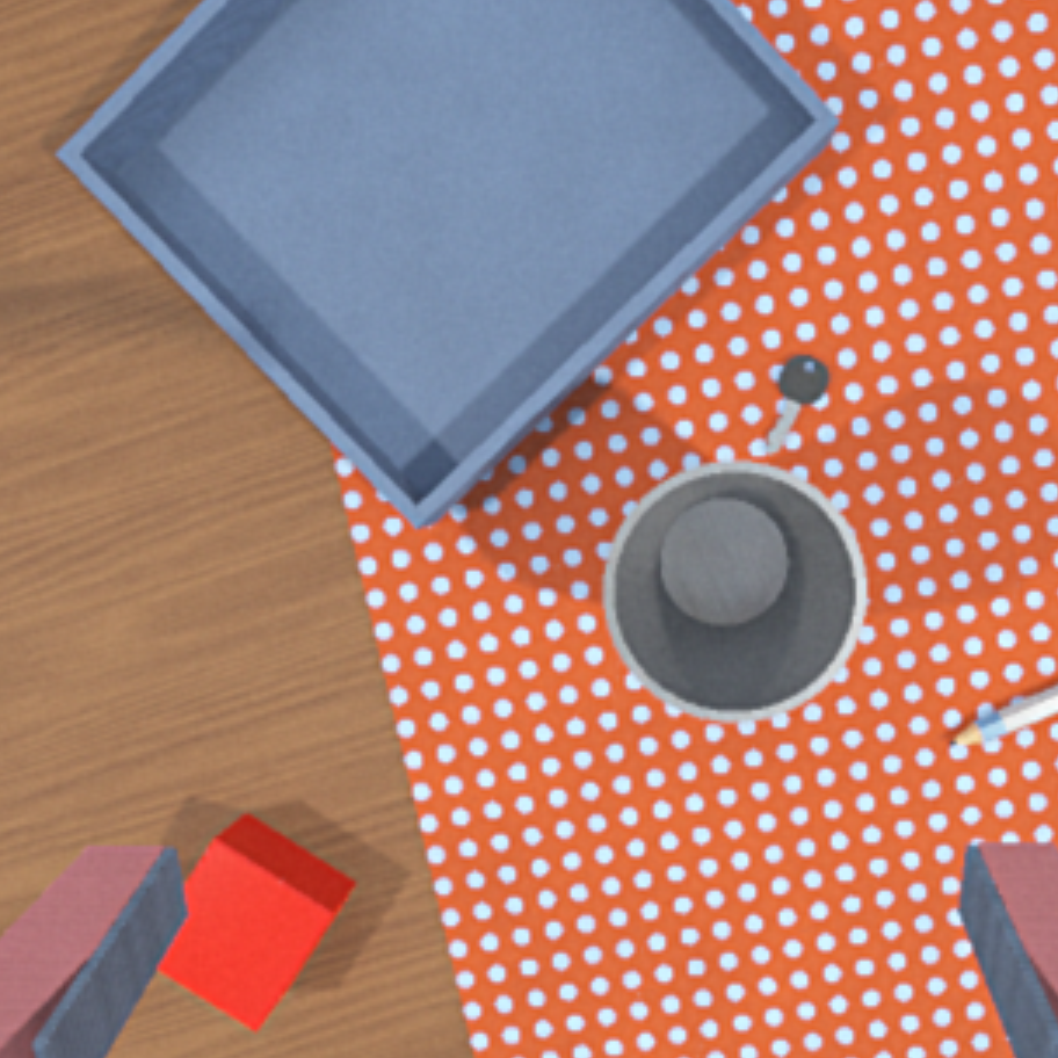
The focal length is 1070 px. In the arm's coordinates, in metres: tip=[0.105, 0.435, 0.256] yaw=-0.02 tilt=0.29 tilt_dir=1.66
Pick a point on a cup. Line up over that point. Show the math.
Cup: at (736, 593)
Going straight down, the gripper lands at: (643, 618)
Offset right in the image ≈ 0.033 m
Offset up in the image ≈ 0.001 m
Image right, in the arm's axes = (cos(yaw), sin(yaw)) = (cos(-0.02), sin(-0.02)) = (1.000, -0.020)
Image up, in the arm's axes = (-sin(yaw), cos(yaw)) = (0.020, 1.000)
Move = offset right · image right + offset up · image up = 0.033 · (1.000, -0.020) + 0.001 · (0.020, 1.000) = (0.033, 0.000) m
New position = tip + move = (0.105, 0.435) + (0.033, 0.000) = (0.138, 0.435) m
Distance to move = √(0.033² + 0.000²) = 0.033 m
Already lined up (within 0.02 m)? 0.033 ≥ 0.02, so no
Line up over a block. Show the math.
Block: at (252, 920)
Going straight down, the gripper lands at: (643, 618)
Offset right in the image ≈ -0.145 m
Offset up in the image ≈ -0.118 m
Image right, in the arm's axes = (cos(yaw), sin(yaw)) = (cos(-0.02), sin(-0.02)) = (1.000, -0.020)
Image up, in the arm's axes = (-sin(yaw), cos(yaw)) = (0.020, 1.000)
Move = offset right · image right + offset up · image up = -0.145 · (1.000, -0.020) + (-0.118) · (0.020, 1.000) = (-0.147, -0.115) m
New position = tip + move = (0.105, 0.435) + (-0.147, -0.115) = (-0.042, 0.320) m
Distance to move = √((-0.147)² + (-0.115)²) = 0.187 m
Already lined up (within 0.02 m)? 0.187 ≥ 0.02, so no
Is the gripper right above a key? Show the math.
Key: at (798, 395)
Going straight down, the gripper lands at: (643, 618)
Offset right in the image ≈ 0.056 m
Offset up in the image ≈ 0.075 m
Image right, in the arm's axes = (cos(yaw), sin(yaw)) = (cos(-0.02), sin(-0.02)) = (1.000, -0.020)
Image up, in the arm's axes = (-sin(yaw), cos(yaw)) = (0.020, 1.000)
Move = offset right · image right + offset up · image up = 0.056 · (1.000, -0.020) + 0.075 · (0.020, 1.000) = (0.058, 0.074) m
New position = tip + move = (0.105, 0.435) + (0.058, 0.074) = (0.163, 0.509) m
Distance to move = √(0.058² + 0.074²) = 0.094 m
Lined up (within 0.02 m)? 0.094 ≥ 0.02, so no
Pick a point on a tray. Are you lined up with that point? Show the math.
Tray: at (447, 154)
Going straight down, the gripper lands at: (643, 618)
Offset right in the image ≈ -0.075 m
Offset up in the image ≈ 0.163 m
Image right, in the arm's axes = (cos(yaw), sin(yaw)) = (cos(-0.02), sin(-0.02)) = (1.000, -0.020)
Image up, in the arm's axes = (-sin(yaw), cos(yaw)) = (0.020, 1.000)
Move = offset right · image right + offset up · image up = -0.075 · (1.000, -0.020) + 0.163 · (0.020, 1.000) = (-0.072, 0.165) m
New position = tip + move = (0.105, 0.435) + (-0.072, 0.165) = (0.033, 0.600) m
Distance to move = √((-0.072)² + 0.165²) = 0.180 m
Lined up (within 0.02 m)? 0.180 ≥ 0.02, so no
